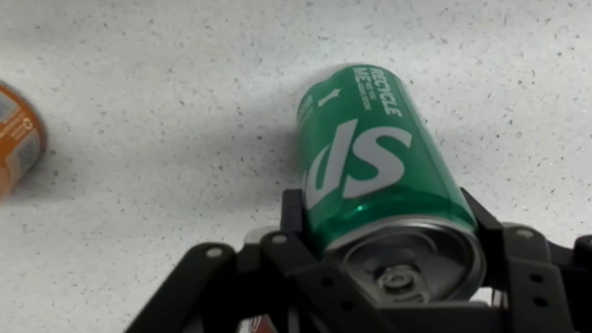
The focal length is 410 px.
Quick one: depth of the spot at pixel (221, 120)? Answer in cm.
I'd estimate 21.4 centimeters.
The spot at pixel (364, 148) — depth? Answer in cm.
14.4 centimeters or so.
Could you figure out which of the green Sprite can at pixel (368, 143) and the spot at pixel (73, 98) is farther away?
It's the spot at pixel (73, 98).
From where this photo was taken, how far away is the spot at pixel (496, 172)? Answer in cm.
Depth: 23.8 centimeters.
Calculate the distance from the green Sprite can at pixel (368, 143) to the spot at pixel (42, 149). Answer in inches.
Best guess: 6.9 inches.
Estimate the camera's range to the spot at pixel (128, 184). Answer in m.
I'd estimate 0.238 meters.
